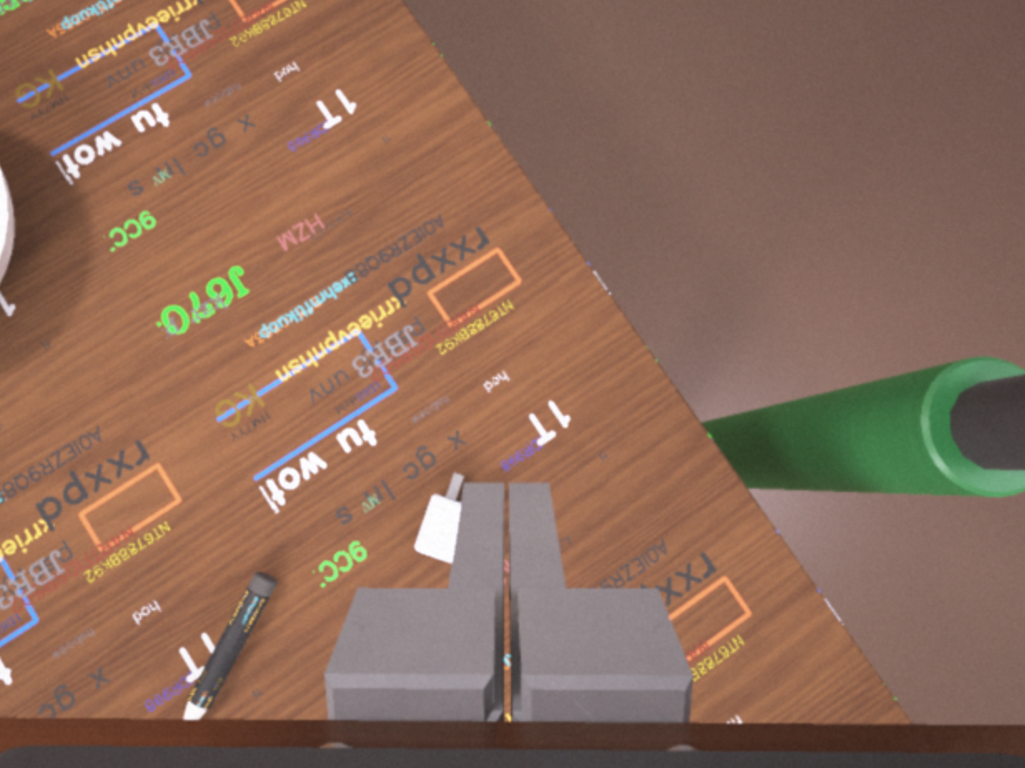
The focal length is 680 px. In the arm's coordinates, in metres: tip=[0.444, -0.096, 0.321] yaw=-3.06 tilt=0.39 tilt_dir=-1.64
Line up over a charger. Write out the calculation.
Charger: pixel (441, 524)
Going straight down, the gripper lands at: (477, 495)
Error right in the picture ≈ -0.022 m
Error up in the picture ≈ -0.016 m
Picture right, in the arm's axes = (cos(yaw), sin(yaw)) = (cos(-3.06), sin(-3.06)) = (-0.997, -0.082)
Picture up, in the arm's axes = (-sin(yaw), cos(yaw)) = (0.082, -0.997)
Move = error right × picture right + error up × picture up = -0.022 × (-0.997, -0.082) + (-0.016) × (0.082, -0.997) = (0.021, 0.018) m
Target = tip + move = (0.444, -0.096) + (0.021, 0.018) = (0.465, -0.078) m
Length of the move = √(0.021² + 0.018²) = 0.028 m
Lined up to begin with (within 0.02 m)? 0.028 ≥ 0.02, so no
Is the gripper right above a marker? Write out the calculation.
Marker: pixel (230, 645)
Going straight down, the gripper lands at: (477, 495)
Error right in the picture ≈ -0.147 m
Error up in the picture ≈ -0.086 m
Picture right, in the arm's axes = (cos(yaw), sin(yaw)) = (cos(-3.06), sin(-3.06)) = (-0.997, -0.082)
Picture up, in the arm's axes = (-sin(yaw), cos(yaw)) = (0.082, -0.997)
Move = error right × picture right + error up × picture up = -0.147 × (-0.997, -0.082) + (-0.086) × (0.082, -0.997) = (0.140, 0.098) m
Target = tip + move = (0.444, -0.096) + (0.140, 0.098) = (0.584, 0.002) m
Length of the move = √(0.140² + 0.098²) = 0.171 m
Lined up (within 0.02 m)? 0.171 ≥ 0.02, so no
